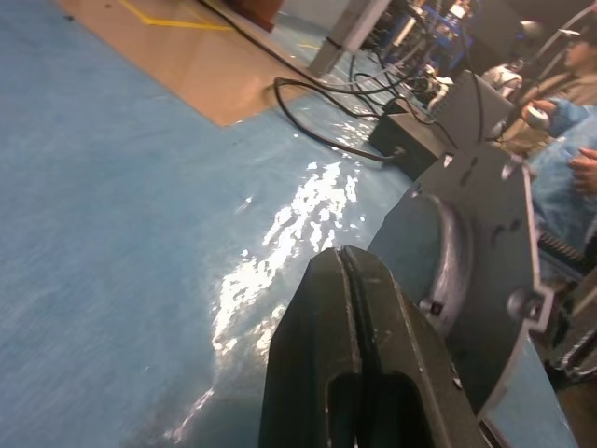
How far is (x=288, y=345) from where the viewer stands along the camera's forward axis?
0.066 meters

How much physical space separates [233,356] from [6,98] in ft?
0.583

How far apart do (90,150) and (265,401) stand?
18.3 cm

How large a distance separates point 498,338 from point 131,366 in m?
0.115

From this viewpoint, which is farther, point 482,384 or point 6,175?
point 6,175

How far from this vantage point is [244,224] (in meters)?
0.224

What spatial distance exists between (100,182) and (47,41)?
0.486ft

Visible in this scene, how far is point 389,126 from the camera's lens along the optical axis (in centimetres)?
50.3

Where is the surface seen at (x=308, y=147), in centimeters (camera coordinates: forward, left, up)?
(38.5, -1.0, 8.4)

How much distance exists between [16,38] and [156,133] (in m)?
0.105

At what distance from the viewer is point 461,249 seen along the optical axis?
103 mm

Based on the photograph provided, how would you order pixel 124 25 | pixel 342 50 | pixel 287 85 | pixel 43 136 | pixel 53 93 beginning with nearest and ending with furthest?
pixel 43 136 → pixel 53 93 → pixel 124 25 → pixel 287 85 → pixel 342 50

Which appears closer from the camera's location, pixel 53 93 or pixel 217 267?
pixel 217 267

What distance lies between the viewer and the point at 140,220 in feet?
0.585

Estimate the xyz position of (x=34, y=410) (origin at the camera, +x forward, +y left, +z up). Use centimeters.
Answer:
(10.2, 7.5, -5.2)

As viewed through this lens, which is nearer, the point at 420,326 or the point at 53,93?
the point at 420,326

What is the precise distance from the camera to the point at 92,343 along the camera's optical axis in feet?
0.406

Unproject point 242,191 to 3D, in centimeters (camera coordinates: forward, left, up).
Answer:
(25.1, 3.8, 2.4)

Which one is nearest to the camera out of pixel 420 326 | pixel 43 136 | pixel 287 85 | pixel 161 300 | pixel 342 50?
pixel 420 326

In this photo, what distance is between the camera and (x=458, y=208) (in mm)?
117

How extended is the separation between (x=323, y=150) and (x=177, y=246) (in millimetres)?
256

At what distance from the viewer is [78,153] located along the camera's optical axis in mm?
187

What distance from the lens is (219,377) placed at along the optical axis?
14.1 centimetres
